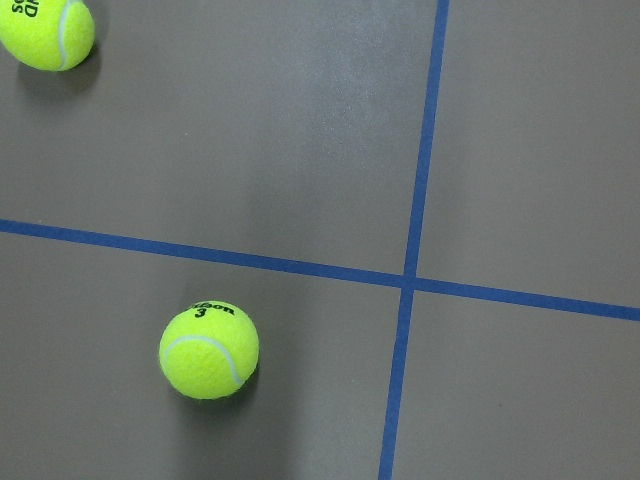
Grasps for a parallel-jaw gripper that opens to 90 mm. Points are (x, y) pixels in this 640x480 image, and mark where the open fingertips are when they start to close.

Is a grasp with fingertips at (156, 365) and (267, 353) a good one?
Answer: Yes

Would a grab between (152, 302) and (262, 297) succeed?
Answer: No

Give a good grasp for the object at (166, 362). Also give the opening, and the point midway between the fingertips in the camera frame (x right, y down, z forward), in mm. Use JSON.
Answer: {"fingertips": [[185, 293], [239, 406]], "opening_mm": 89, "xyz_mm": [-77, 80, 331]}

